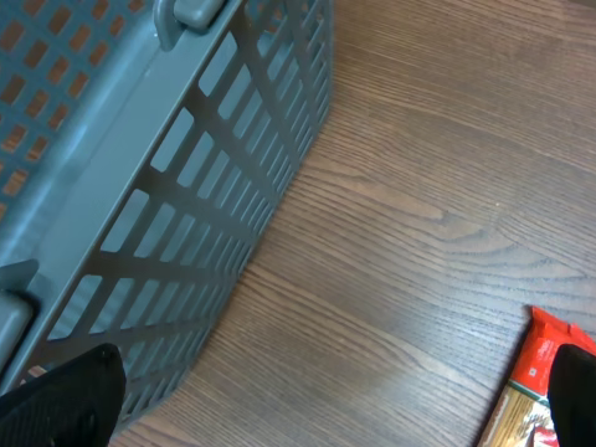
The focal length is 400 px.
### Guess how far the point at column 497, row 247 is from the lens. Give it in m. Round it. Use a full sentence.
Seen from the camera, the point at column 497, row 247 lies at a depth of 0.35 meters.

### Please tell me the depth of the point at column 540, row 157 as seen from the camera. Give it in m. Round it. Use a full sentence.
The point at column 540, row 157 appears at a camera distance of 0.36 meters.

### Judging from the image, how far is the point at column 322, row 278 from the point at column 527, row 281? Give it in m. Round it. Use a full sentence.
The Euclidean distance from the point at column 322, row 278 to the point at column 527, row 281 measures 0.18 meters.

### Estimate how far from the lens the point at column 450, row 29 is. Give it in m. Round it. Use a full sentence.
The range from the camera to the point at column 450, row 29 is 0.40 meters.

